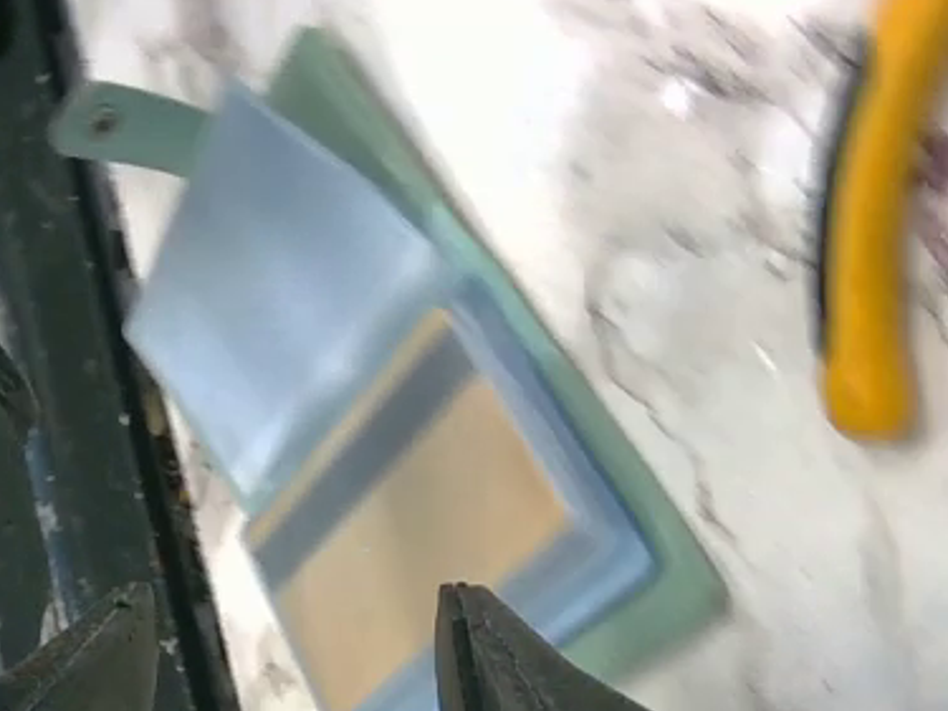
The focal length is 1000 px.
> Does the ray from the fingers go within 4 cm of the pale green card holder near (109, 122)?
no
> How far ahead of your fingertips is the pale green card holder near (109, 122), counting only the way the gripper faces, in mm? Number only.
152
